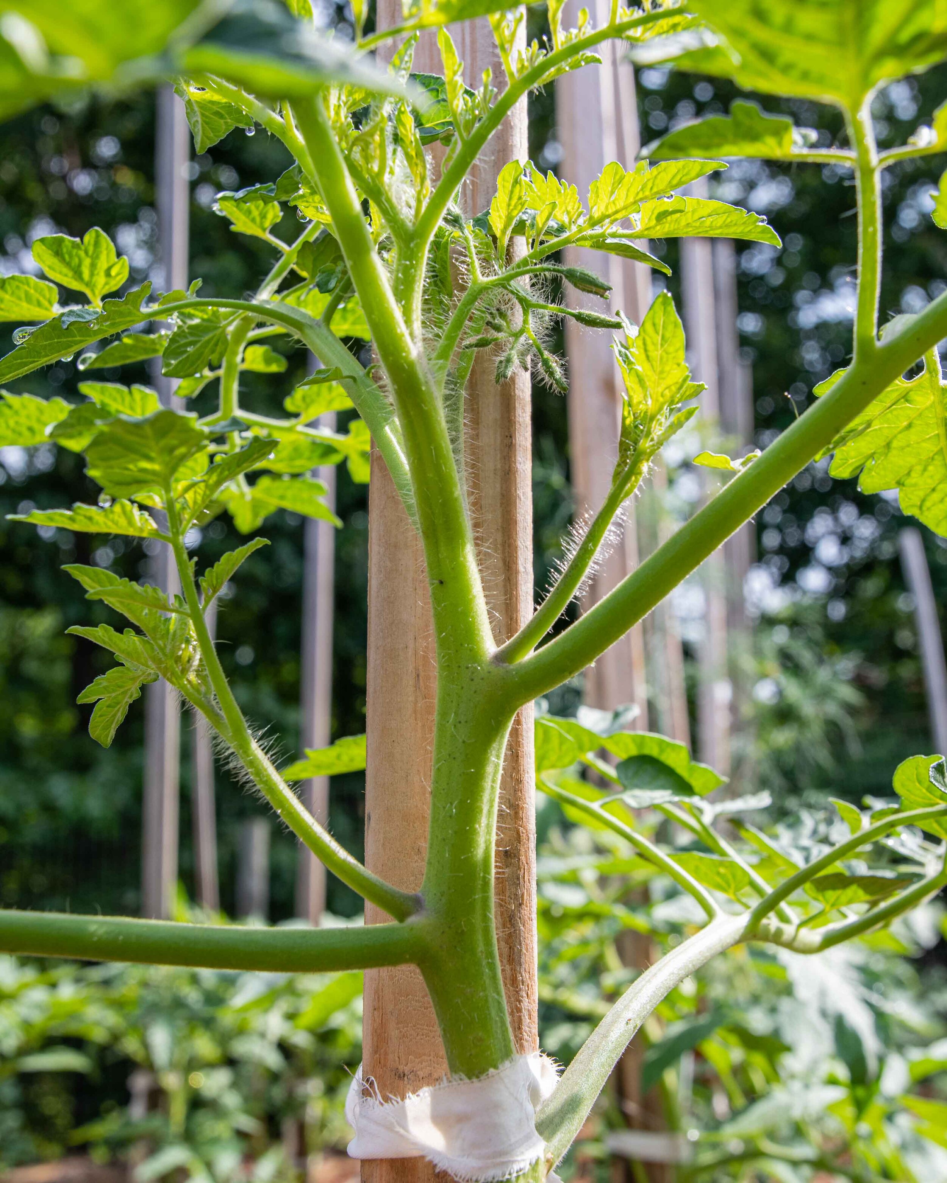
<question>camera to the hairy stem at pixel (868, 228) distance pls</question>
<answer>38.5 centimetres.</answer>
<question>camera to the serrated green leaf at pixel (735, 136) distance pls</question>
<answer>36.4 centimetres.</answer>
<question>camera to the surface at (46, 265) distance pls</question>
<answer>49.7 centimetres.</answer>
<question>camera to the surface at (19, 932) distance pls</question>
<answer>38.1 centimetres.</answer>
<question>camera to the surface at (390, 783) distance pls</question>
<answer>51.2 centimetres.</answer>
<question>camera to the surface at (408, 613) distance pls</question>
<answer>52.8 centimetres.</answer>
